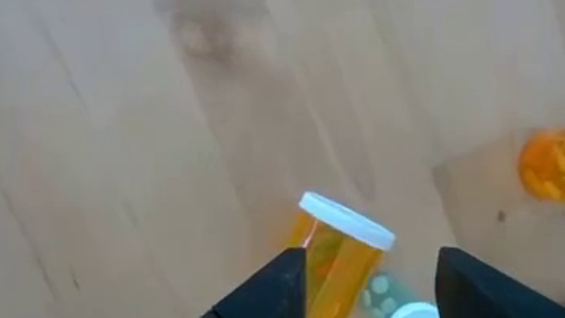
Tell me if the orange bottle near x=338, y=270 is beyond 10 cm from the camera. Answer yes or no. Yes
Tell me if the surface at x=243, y=101 is beyond 60 cm from the camera. Answer yes or no. No
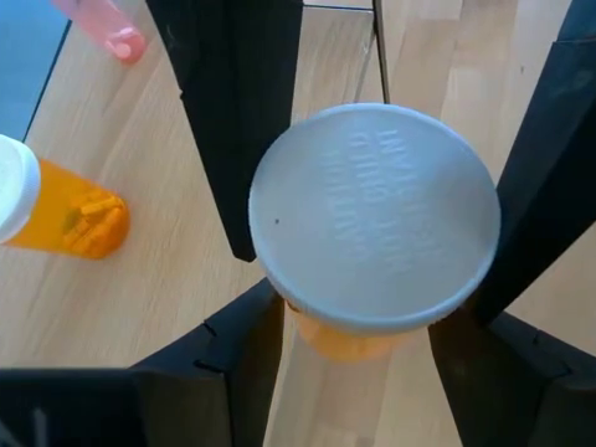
Tell me if the white cap near x=375, y=217 is beyond 9 cm from the camera. Answer yes or no. No
Tell me if the surface at x=471, y=276 is beyond 3.9 cm from the camera. Answer yes or no. Yes
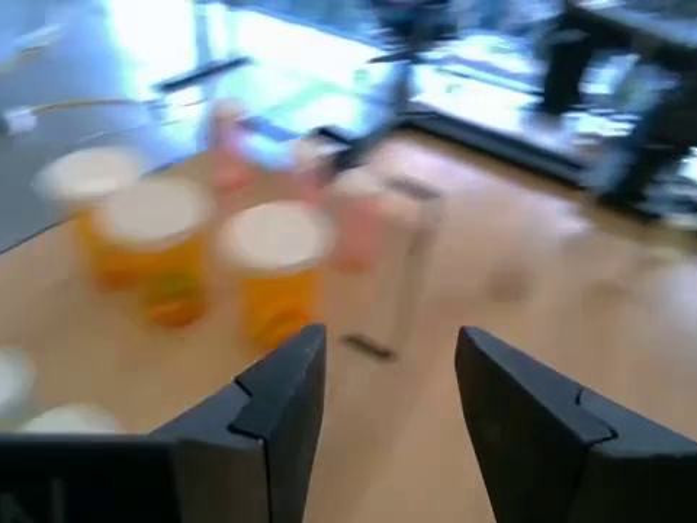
Tell me if the orange bottles near x=275, y=284 is beyond 10 cm from the camera. Answer yes or no. Yes
Tell me if the surface at x=12, y=166 is beyond 100 cm from the camera. Answer yes or no. Yes
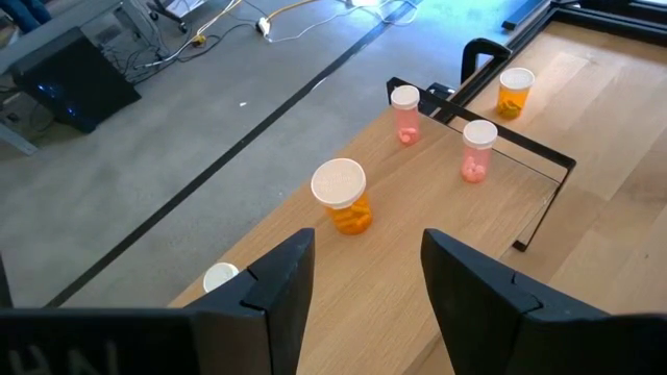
Tell me if the orange bottle near x=342, y=196 is beyond 12 cm from the camera. Answer yes or no. Yes
Tell me if the surface at x=307, y=138 is beyond 80 cm from the camera. Answer yes or no. Yes
